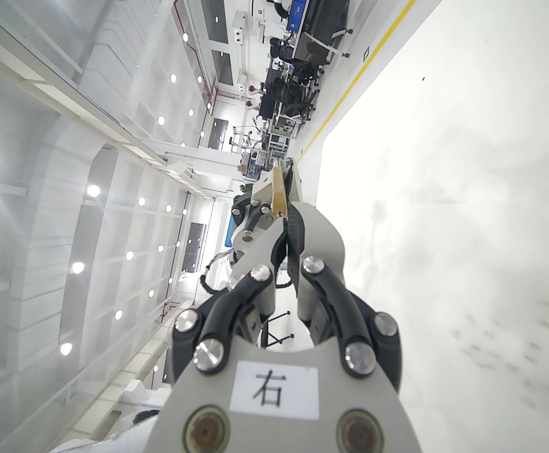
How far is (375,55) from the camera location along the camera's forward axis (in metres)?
1.879

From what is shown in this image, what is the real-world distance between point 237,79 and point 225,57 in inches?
27.10

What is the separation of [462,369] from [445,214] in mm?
145

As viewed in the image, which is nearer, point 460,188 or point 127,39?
point 460,188

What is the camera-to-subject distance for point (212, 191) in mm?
6521

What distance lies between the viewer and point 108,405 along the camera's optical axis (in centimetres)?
345.1

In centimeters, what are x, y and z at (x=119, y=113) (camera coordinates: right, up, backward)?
(-268.9, 172.9, -333.9)

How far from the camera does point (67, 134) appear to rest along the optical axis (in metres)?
2.598

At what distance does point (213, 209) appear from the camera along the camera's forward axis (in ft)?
21.280

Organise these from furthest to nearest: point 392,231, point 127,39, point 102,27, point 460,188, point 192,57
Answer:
point 192,57
point 127,39
point 102,27
point 392,231
point 460,188

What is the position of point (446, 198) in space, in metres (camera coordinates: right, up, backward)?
(0.180, 0.017, -0.215)

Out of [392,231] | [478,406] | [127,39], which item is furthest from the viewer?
[127,39]

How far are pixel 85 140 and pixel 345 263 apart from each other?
407.2 centimetres

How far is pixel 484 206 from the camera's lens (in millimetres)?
175

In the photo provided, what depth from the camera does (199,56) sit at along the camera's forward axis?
5.205 metres

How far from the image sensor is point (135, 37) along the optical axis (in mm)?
3245

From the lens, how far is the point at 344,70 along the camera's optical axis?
267.0 cm

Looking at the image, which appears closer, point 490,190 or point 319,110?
point 490,190

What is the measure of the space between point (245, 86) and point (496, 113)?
680.9 cm

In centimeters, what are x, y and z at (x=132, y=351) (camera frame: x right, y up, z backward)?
(-348.8, -328.1, -461.9)

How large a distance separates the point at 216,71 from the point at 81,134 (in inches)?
170.90

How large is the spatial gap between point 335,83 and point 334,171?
310.3 cm

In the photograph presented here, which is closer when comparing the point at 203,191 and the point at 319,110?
the point at 319,110
